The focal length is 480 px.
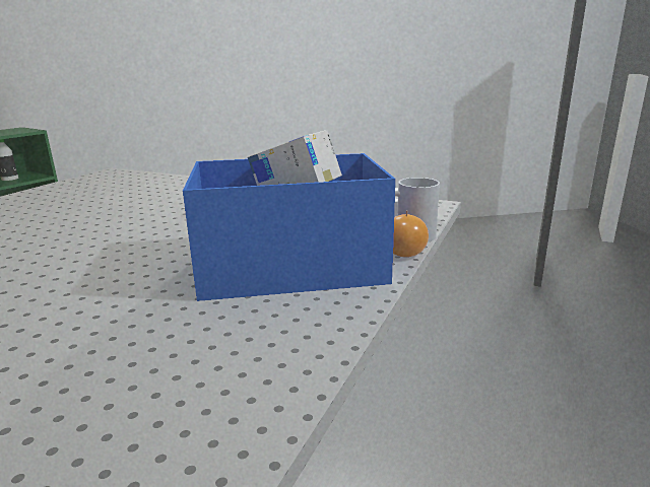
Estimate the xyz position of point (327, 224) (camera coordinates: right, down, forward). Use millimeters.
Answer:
(3, -28, 707)

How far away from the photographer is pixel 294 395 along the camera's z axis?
0.516 m

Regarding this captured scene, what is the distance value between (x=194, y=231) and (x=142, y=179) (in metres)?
0.881

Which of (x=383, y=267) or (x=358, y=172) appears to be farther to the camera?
(x=358, y=172)

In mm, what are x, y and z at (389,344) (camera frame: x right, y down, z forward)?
(294, 461, 2203)

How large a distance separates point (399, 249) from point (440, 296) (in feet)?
6.185

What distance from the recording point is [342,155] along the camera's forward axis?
87.3 cm

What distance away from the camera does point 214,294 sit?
2.362 ft

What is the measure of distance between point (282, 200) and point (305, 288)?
5.69 inches

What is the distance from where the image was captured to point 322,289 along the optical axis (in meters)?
0.744

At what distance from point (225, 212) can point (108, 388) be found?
0.269 metres

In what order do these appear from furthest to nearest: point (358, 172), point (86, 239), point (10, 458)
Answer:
point (86, 239)
point (358, 172)
point (10, 458)

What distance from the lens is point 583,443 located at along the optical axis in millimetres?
1622

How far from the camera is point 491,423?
172.0 centimetres

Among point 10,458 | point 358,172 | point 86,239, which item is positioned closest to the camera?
point 10,458

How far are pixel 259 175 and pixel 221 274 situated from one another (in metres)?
0.180

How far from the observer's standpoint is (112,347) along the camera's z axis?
1.996 ft

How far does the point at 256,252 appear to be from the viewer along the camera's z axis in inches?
27.79

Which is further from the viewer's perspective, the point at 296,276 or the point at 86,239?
the point at 86,239

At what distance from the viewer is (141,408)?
501 millimetres

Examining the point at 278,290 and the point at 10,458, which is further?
the point at 278,290

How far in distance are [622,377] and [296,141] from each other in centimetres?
187.5

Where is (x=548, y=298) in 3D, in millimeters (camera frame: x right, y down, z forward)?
(1199, 296, 2579)
